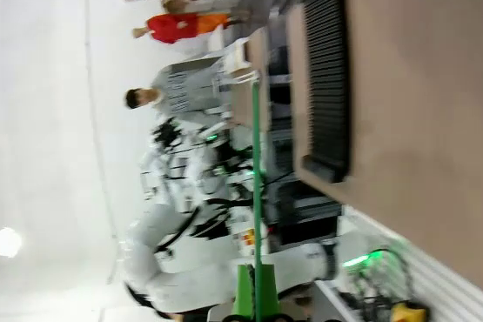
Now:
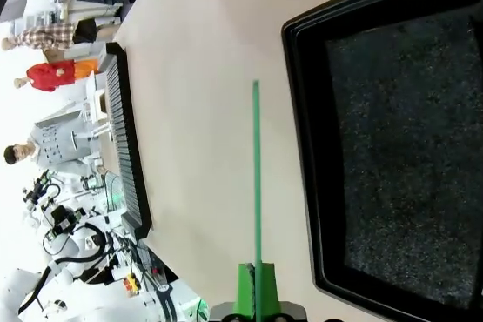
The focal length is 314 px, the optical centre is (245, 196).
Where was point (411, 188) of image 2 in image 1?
out of view
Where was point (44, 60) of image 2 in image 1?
[165, 12]
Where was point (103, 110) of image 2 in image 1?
[248, 59]
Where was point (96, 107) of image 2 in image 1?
[236, 56]
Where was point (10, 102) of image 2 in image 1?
[126, 51]
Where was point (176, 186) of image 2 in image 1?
[425, 123]
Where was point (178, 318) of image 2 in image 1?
[339, 277]
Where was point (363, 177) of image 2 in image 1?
out of view
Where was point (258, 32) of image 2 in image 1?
out of view
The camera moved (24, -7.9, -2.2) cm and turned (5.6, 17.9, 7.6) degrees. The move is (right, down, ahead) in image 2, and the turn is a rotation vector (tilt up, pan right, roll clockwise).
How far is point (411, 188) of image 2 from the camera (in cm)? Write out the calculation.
Match in image 1: out of view, so can't triangulate
Depth by eye: about 15.8 cm
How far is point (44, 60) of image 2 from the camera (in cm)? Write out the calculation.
Match in image 1: (165, 12)
Lens distortion: too large to triangulate
Depth by eye: about 362.5 cm
